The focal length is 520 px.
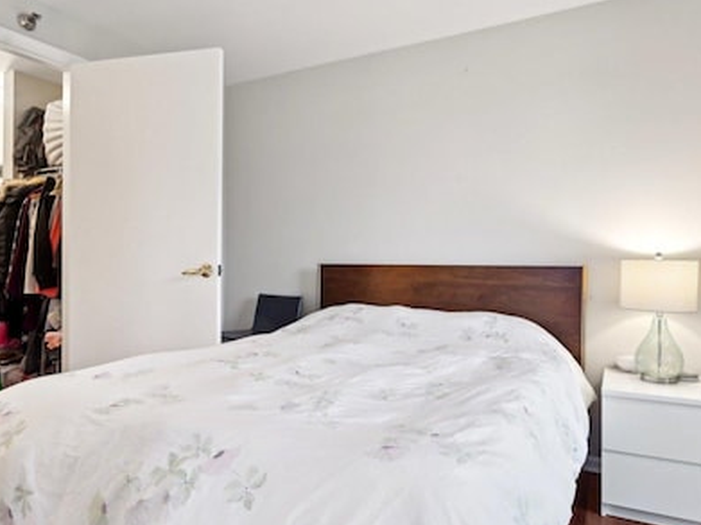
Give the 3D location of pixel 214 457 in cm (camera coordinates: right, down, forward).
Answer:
(-26, 38, 100)

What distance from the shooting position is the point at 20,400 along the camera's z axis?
52.2 inches

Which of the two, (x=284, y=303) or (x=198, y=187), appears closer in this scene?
(x=198, y=187)

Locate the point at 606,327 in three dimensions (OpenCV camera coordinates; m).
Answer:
(1.24, 0.31, 2.45)

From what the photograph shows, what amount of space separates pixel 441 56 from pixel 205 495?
8.57 ft

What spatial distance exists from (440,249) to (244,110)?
5.72 ft

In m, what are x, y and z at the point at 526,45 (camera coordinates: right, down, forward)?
(0.91, -1.12, 2.65)

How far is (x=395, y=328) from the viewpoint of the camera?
97.2 inches

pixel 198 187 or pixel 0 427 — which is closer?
pixel 0 427

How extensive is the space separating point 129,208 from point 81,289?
498 millimetres

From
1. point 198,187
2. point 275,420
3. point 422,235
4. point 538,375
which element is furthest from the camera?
point 422,235

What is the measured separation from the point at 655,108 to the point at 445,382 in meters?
1.73

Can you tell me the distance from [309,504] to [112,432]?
52cm

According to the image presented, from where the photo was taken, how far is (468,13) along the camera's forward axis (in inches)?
102

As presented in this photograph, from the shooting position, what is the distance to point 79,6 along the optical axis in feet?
8.68

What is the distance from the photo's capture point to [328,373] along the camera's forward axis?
5.51 ft

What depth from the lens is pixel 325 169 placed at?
3246mm

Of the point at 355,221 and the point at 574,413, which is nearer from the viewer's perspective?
the point at 574,413

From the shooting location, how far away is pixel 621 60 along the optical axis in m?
2.43

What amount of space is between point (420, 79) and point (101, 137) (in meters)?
1.72

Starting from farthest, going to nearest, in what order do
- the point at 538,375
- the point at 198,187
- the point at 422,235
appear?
the point at 422,235
the point at 198,187
the point at 538,375

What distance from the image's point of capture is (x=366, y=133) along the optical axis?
311 centimetres

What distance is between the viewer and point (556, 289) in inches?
96.7
